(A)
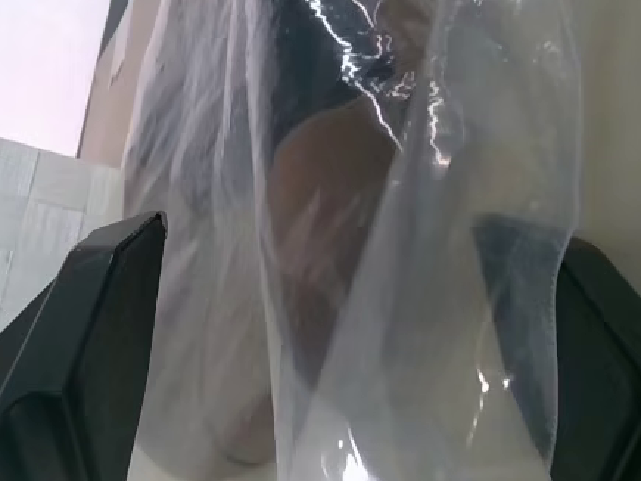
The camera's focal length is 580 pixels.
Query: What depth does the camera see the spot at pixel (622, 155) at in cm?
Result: 9
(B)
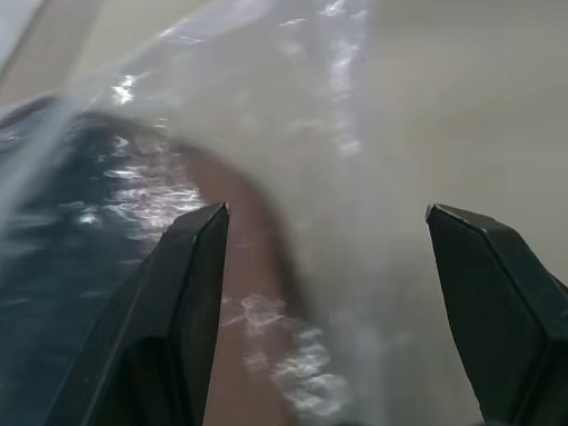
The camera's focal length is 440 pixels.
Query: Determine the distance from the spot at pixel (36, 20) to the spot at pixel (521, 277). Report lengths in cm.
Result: 36
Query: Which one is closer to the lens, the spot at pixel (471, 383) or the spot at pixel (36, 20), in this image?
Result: spot at pixel (471, 383)
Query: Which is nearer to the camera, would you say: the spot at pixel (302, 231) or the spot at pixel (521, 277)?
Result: spot at pixel (521, 277)
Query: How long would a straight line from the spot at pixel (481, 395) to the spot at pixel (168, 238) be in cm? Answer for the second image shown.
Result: 6
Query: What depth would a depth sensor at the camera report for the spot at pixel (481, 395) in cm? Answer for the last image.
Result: 8
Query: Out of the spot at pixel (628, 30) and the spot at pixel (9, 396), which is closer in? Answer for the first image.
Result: spot at pixel (9, 396)
